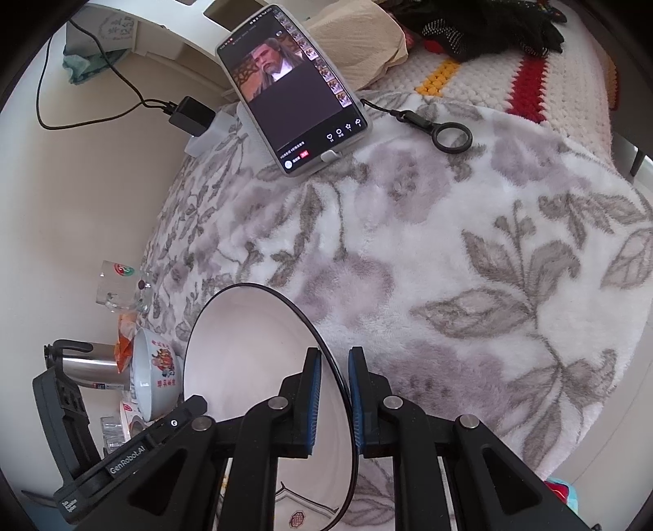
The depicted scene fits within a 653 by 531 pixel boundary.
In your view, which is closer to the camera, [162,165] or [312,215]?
[312,215]

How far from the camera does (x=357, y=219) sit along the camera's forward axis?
5.84 inches

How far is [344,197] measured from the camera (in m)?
0.16

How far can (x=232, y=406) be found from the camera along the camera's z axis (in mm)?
174

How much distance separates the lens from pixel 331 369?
11.7 centimetres

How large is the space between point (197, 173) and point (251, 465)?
43.0cm

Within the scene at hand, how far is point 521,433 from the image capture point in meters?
0.08

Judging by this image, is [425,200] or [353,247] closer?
[425,200]

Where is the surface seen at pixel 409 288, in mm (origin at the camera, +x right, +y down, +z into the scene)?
(40, 0, 123)

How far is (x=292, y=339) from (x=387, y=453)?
9.8cm

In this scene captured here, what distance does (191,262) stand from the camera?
0.28 m

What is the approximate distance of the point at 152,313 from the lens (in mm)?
355

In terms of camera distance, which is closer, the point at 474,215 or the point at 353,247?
the point at 474,215

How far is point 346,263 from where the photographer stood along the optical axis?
14.8cm

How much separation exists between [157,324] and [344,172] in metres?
0.36

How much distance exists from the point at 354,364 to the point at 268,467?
0.06 metres

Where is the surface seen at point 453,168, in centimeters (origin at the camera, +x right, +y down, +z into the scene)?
(6.8, -6.7, 11.7)
